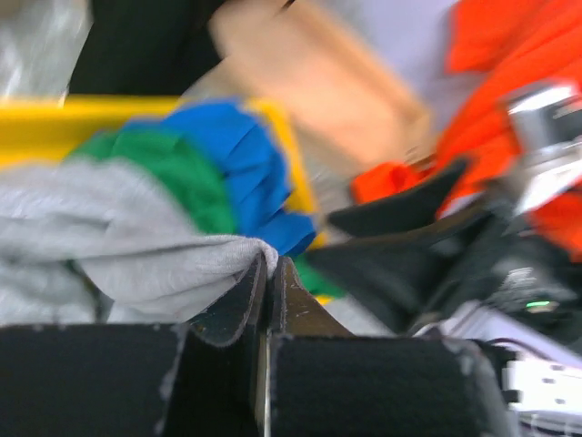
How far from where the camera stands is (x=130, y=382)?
0.100 ft

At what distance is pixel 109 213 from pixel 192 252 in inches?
3.52

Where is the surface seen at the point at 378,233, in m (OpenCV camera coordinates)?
(0.072, 0.010, 0.290)

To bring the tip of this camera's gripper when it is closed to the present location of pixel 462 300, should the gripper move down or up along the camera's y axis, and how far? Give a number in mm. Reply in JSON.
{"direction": "down", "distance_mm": 30}

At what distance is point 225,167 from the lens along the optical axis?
32.4 centimetres

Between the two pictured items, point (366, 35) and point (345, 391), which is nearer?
point (345, 391)

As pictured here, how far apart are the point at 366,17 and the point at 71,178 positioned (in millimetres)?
728

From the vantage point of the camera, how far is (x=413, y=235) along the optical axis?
0.678 ft

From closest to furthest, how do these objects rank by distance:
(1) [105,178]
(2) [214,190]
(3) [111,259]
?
(3) [111,259] → (1) [105,178] → (2) [214,190]

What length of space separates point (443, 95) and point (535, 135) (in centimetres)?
55.5

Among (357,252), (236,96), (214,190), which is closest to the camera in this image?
(357,252)

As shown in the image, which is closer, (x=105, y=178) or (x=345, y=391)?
(x=345, y=391)

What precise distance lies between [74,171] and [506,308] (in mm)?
305

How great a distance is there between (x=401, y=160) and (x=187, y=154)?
47.4 cm

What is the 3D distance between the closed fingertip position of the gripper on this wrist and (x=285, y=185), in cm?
24.8

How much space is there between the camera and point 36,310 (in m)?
0.238

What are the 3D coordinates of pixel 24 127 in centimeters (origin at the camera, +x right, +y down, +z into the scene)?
(-21.5, -7.6, 28.5)

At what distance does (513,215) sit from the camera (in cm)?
17.6

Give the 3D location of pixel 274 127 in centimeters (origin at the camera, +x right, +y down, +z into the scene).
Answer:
(-1.9, -11.3, 43.3)

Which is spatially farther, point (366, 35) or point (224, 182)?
point (366, 35)

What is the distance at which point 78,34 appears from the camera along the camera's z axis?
14.76 inches

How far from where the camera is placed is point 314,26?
23.01 inches

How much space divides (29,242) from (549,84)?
1.049 ft

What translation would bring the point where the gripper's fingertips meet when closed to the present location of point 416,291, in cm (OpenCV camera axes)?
(8.2, 2.5, 6.4)

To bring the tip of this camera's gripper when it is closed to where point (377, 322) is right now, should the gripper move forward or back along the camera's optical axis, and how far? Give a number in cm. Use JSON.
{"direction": "forward", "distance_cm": 7.0}

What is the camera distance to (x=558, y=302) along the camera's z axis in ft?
0.690

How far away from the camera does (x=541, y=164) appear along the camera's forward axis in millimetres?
198
